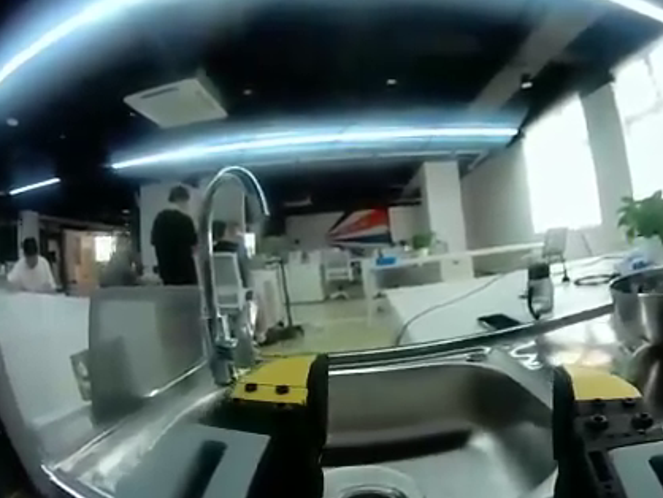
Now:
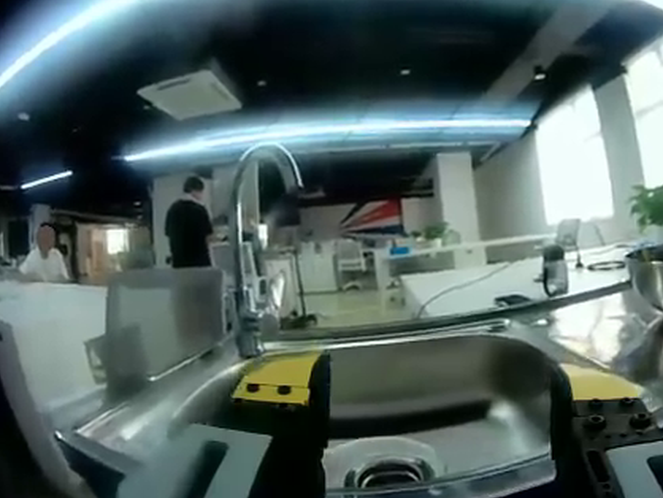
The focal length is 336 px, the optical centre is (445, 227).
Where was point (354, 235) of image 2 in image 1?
[341, 244]
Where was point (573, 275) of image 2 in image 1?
[559, 290]
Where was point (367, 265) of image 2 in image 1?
[354, 275]
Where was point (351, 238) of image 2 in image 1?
[338, 247]
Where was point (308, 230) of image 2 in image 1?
[295, 239]
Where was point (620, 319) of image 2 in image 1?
[605, 348]
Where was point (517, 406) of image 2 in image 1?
[498, 436]
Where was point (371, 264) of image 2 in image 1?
[359, 273]
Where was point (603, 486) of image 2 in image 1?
on the gripper
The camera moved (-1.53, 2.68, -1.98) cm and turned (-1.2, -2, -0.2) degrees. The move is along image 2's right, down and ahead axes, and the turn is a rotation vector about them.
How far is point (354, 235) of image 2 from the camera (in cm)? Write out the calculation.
In image 1: (341, 244)
Lens distortion: small
Without the rotation = (341, 244) rotated by (1.2, 2, 0.2) degrees = (354, 236)
Disparity in y = 236 - 235 = 1 px, too small to triangulate
Estimated depth ≈ 473.8 cm
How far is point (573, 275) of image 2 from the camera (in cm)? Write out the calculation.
In image 1: (559, 290)
Lens distortion: too large to triangulate
Estimated depth ≈ 102.4 cm
